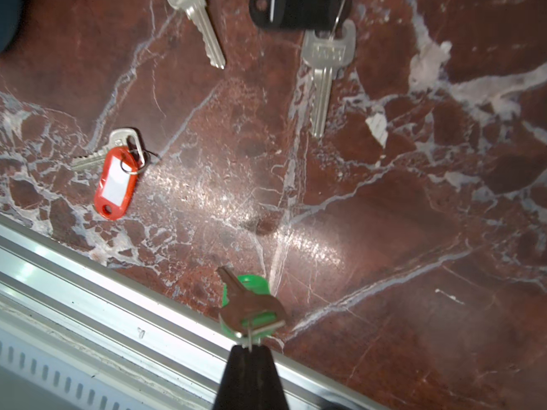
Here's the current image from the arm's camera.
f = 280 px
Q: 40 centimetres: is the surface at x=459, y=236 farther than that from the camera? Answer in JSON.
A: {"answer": false}
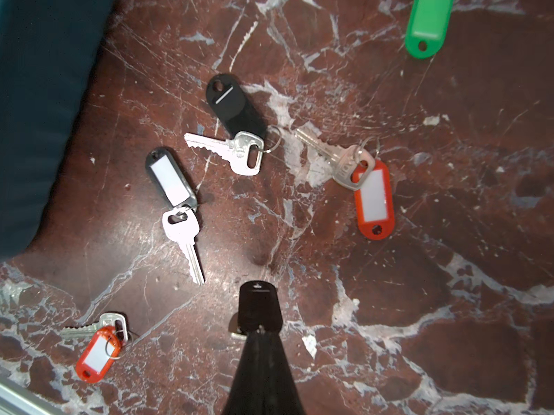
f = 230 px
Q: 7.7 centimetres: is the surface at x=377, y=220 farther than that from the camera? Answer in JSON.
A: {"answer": true}
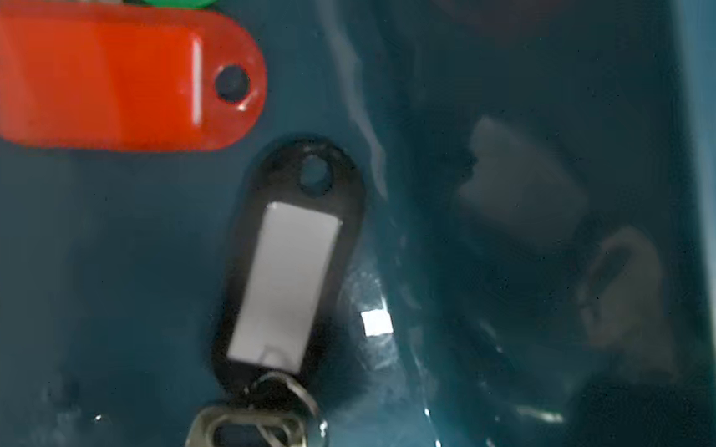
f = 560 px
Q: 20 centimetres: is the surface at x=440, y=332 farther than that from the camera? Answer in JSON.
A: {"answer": false}
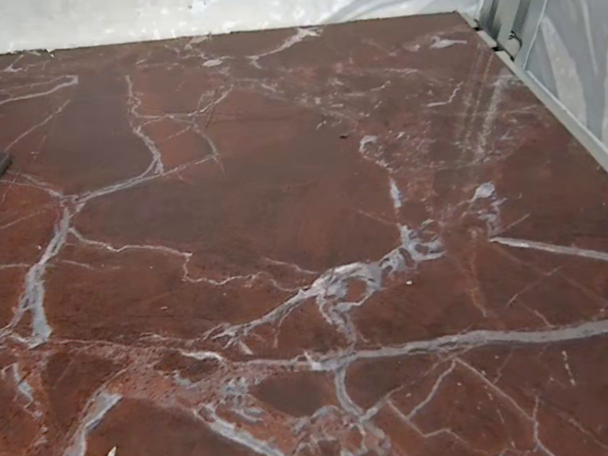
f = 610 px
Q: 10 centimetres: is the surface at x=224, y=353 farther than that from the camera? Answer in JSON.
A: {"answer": true}
